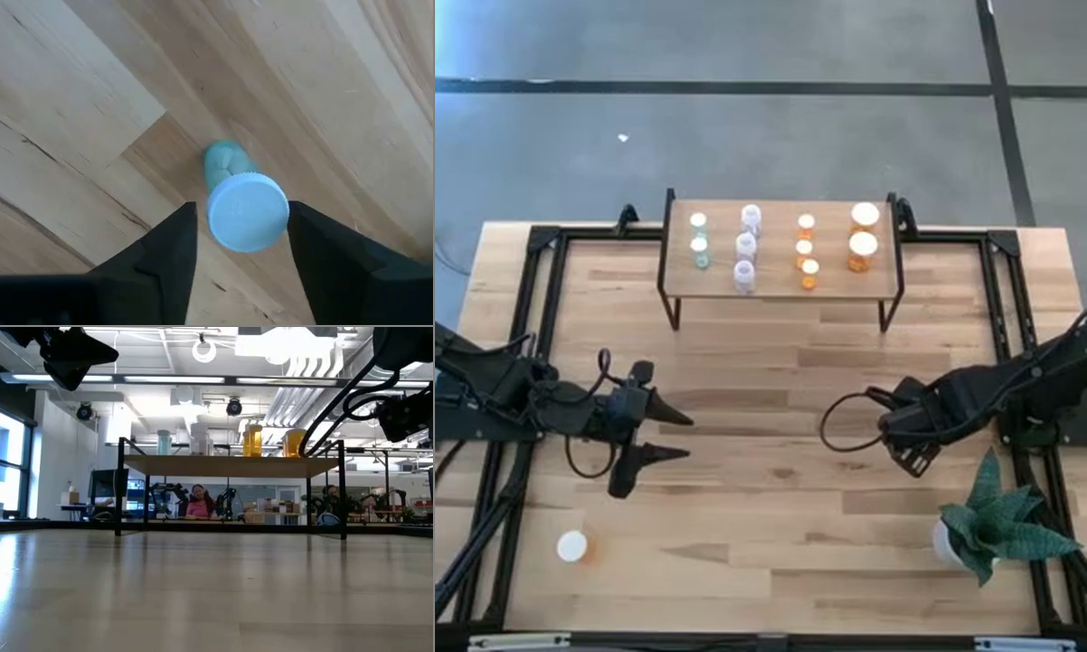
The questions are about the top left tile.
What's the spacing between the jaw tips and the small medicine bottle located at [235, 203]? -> 0.022 m
